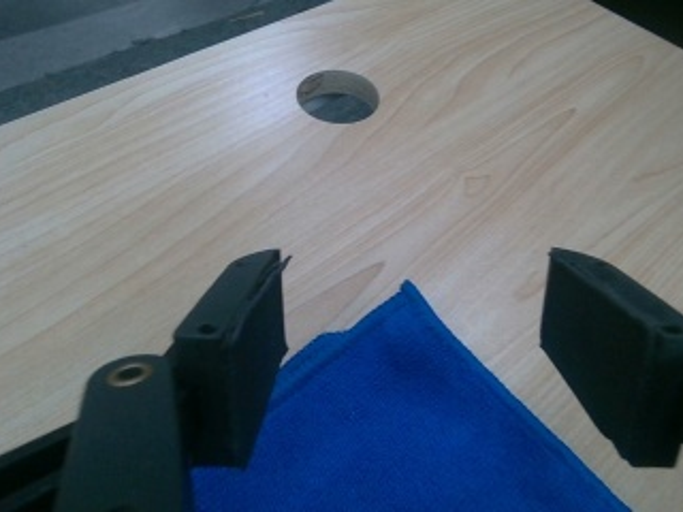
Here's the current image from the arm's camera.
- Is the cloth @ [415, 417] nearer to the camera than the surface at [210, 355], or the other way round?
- the surface at [210, 355]
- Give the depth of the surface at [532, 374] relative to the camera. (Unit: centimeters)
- 18.7 cm
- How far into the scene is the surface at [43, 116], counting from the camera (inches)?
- 9.9 in
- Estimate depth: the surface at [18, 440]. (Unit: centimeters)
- 16.4 cm
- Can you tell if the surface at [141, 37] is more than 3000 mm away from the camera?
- nope
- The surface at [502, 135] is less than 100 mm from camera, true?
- nope
